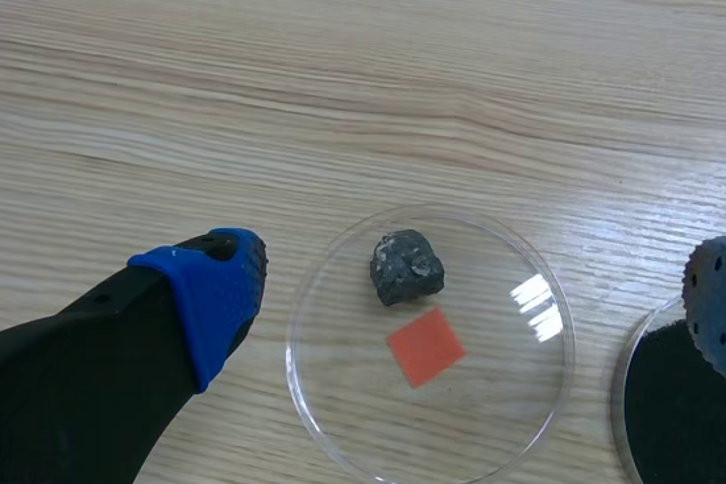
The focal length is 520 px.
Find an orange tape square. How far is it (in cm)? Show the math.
Position in the image: (423, 348)
Opposite edges: (398, 365), (452, 330)
Apparent size = sqrt((452 - 398)^2 + (365 - 330)^2) = 64 px
Physical size: about 2.1 cm
Distance from the camera = focal length * physical size / apparent size = 520 * 2.1 / 64 = 17.1 cm
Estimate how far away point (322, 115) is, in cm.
19.9
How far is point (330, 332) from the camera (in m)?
0.17
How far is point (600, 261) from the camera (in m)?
0.18
